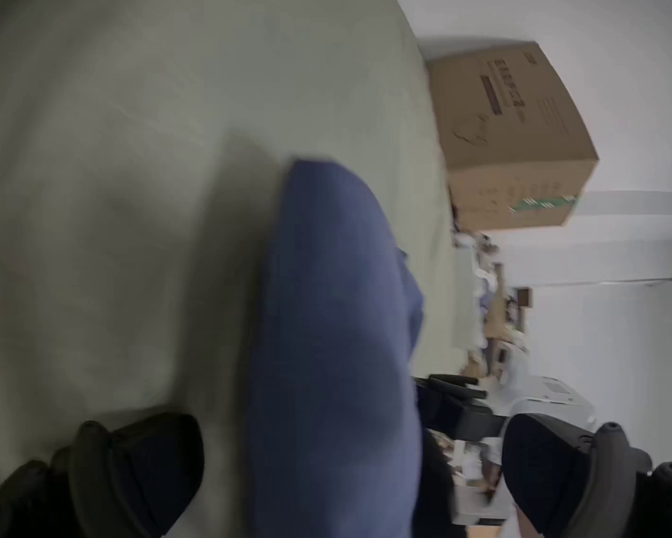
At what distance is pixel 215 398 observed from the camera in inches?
3.37

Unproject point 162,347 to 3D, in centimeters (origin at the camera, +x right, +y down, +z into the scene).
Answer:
(-5.4, 2.3, 7.0)

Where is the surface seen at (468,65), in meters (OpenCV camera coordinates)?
(0.479, -0.790, 0.751)

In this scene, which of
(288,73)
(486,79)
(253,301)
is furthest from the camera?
(486,79)

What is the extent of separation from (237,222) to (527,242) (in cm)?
307.2

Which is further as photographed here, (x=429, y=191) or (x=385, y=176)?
(x=429, y=191)

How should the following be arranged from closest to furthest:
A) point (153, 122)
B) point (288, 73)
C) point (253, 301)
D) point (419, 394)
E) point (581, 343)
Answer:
point (153, 122)
point (253, 301)
point (288, 73)
point (419, 394)
point (581, 343)

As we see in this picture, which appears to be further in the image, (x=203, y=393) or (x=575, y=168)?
(x=575, y=168)

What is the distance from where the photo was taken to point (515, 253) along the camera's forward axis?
2.417m

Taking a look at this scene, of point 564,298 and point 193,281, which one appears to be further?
point 564,298

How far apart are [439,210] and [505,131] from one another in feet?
1.424

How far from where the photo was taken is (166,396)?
0.069 meters

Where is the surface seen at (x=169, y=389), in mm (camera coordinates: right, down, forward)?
(-55, 38, 71)

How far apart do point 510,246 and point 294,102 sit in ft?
9.788

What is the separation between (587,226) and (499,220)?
2.068m

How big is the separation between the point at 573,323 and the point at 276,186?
10.216 feet

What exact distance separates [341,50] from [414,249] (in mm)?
239

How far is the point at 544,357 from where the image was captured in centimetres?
207.1

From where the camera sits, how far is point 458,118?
72.7 cm

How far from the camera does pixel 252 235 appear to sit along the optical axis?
0.356 feet

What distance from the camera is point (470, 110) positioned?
0.712 meters

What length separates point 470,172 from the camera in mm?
699

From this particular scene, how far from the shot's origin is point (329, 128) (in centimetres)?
16.4
